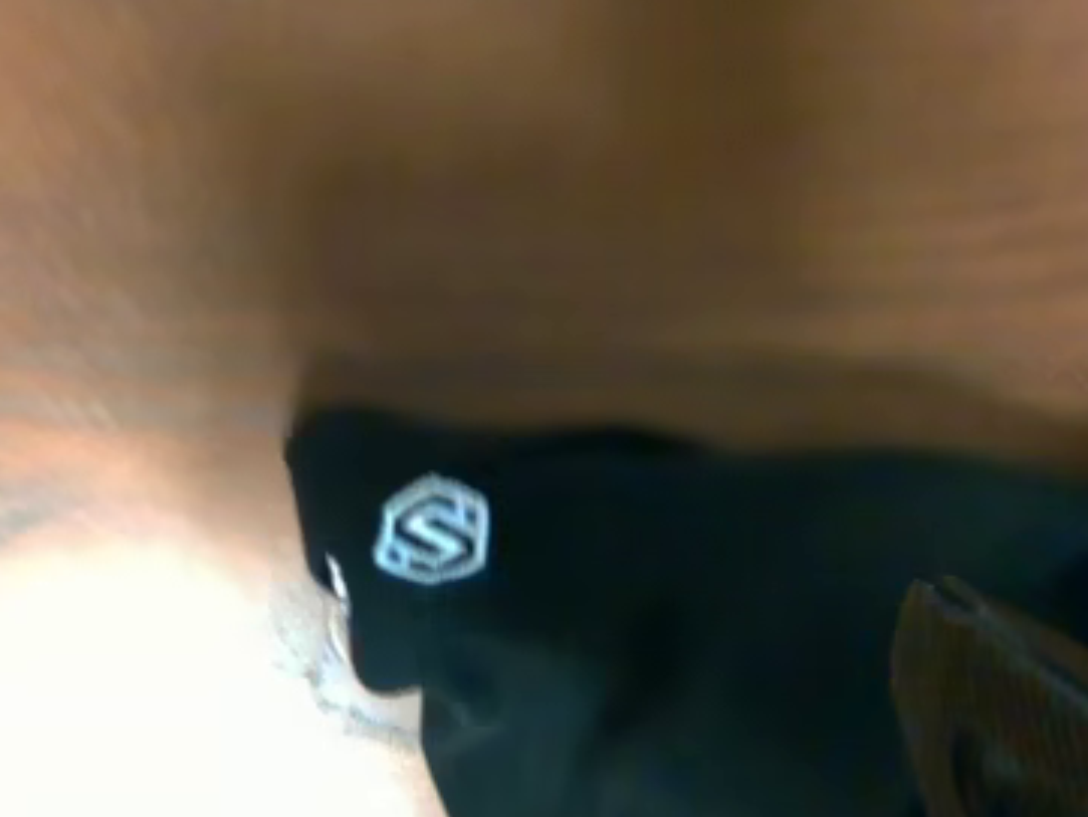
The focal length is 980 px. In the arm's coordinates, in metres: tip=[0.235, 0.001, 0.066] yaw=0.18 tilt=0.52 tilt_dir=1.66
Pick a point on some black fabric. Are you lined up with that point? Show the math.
Black fabric: pixel (643, 667)
Going straight down, the gripper lands at: (384, 543)
Gap right in the image: about 0.046 m
Gap up in the image: about -0.023 m
Image right, in the arm's axes = (cos(yaw), sin(yaw)) = (cos(0.18), sin(0.18)) = (0.984, 0.179)
Image up, in the arm's axes = (-sin(yaw), cos(yaw)) = (-0.179, 0.984)
Move = gap right * image right + gap up * image up = 0.046 * (0.984, 0.179) + (-0.023) * (-0.179, 0.984) = (0.049, -0.014) m
Goal = tip + move = (0.235, 0.001) + (0.049, -0.014) = (0.284, -0.013) m
Length of the move = sqrt(0.049^2 + (-0.014)^2) = 0.051 m
Lined up (within 0.02 m)? 0.051 >= 0.02, so no
